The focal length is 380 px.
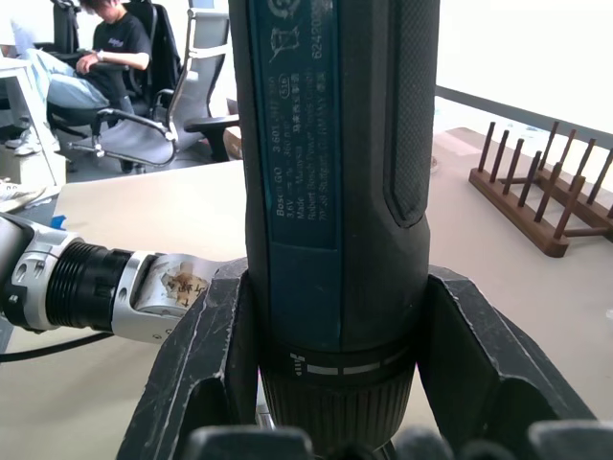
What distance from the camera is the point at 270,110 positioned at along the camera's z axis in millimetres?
62

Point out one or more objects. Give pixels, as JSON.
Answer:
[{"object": "person", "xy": [106, 48]}]

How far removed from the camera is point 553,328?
0.344 meters

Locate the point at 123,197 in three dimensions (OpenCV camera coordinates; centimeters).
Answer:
(-26.9, -4.1, 55.5)

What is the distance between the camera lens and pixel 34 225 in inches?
10.49

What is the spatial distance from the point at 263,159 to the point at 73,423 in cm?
29.2

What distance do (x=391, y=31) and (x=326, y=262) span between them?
3.8 cm

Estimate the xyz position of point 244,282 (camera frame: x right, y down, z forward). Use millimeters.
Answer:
(-13, 12, 80)

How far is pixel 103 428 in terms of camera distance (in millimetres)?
259

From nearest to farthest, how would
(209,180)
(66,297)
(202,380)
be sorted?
(202,380), (66,297), (209,180)

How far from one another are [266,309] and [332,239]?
0.022 meters

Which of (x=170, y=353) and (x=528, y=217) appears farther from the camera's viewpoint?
(x=528, y=217)

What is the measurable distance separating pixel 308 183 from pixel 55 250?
0.835 feet

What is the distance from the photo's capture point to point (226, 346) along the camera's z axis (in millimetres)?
61

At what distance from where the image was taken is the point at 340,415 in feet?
0.261

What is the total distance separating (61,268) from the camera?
248 millimetres

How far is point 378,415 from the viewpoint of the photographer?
8.2cm

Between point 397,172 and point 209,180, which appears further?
point 209,180
